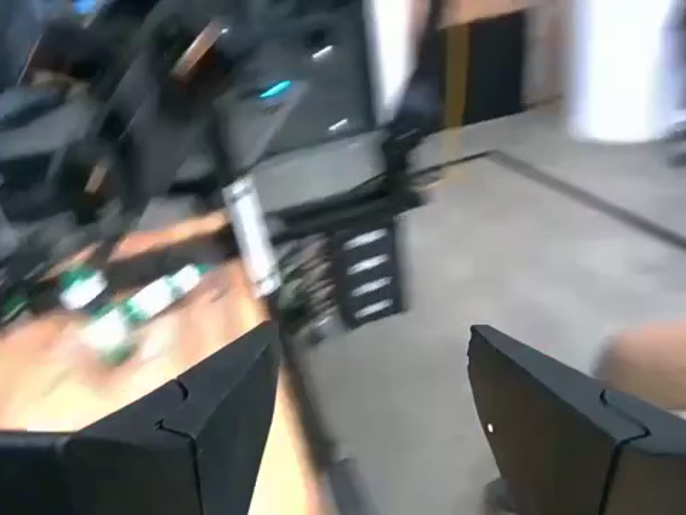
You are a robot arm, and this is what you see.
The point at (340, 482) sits 291 mm from the camera.
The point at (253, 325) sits 533 mm from the camera.
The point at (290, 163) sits 3554 mm from the camera.
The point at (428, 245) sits 2334 mm from the camera.
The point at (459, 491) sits 1174 mm from the camera.
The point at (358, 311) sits 751 mm from the camera.
